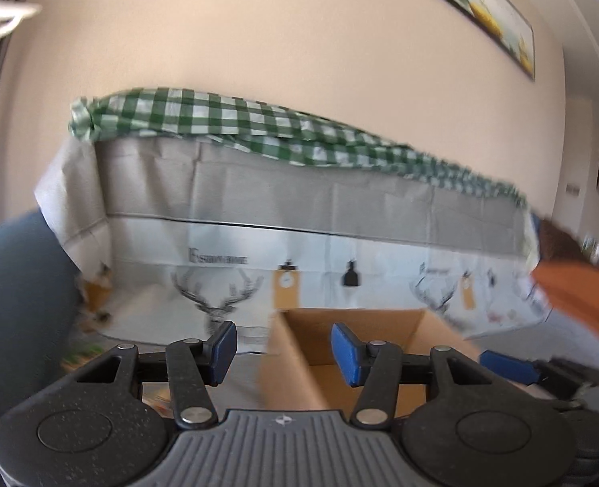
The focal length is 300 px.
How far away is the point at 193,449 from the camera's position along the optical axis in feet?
0.150

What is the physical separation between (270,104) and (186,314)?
1.754 ft

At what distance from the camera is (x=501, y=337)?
2.310 feet

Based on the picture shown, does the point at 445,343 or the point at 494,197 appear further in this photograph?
the point at 494,197

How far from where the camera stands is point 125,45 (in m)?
0.570

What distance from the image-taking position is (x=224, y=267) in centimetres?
61.6

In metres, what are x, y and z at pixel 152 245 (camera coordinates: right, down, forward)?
(-0.287, 0.001, 0.532)

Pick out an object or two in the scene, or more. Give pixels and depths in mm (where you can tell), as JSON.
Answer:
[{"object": "orange cushion", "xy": [576, 292]}, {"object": "green checked cloth", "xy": [254, 124], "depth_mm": 604}, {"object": "open cardboard box", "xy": [382, 327], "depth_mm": 461}, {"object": "grey deer-print sheet", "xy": [295, 245], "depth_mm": 669}]

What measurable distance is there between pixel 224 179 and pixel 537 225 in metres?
1.469

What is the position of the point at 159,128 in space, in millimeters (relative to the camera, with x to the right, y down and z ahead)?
(-273, -229, 509)

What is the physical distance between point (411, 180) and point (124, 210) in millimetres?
731

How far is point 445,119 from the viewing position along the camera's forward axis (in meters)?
0.953

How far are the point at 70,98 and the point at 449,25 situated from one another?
1.420 metres

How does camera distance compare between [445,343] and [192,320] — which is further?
[192,320]

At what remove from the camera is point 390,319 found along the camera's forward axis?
18.20 inches

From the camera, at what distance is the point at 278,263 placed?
65.6cm

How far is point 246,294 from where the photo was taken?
62.7 centimetres

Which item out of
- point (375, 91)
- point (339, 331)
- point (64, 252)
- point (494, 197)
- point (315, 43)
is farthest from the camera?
point (494, 197)
